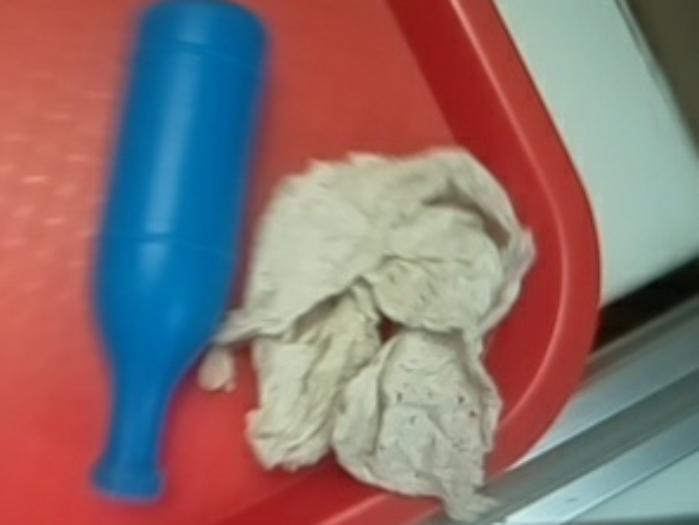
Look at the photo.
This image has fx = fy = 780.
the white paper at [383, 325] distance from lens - 7.0 inches.
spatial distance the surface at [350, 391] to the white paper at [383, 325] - 0.7 inches.
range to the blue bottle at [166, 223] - 6.4 inches.
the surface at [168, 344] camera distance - 6.4 inches.
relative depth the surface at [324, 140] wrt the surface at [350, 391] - 1.4 inches.
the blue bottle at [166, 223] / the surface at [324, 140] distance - 2.1 inches.
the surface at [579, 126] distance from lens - 8.5 inches.
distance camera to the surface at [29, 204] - 7.2 inches.
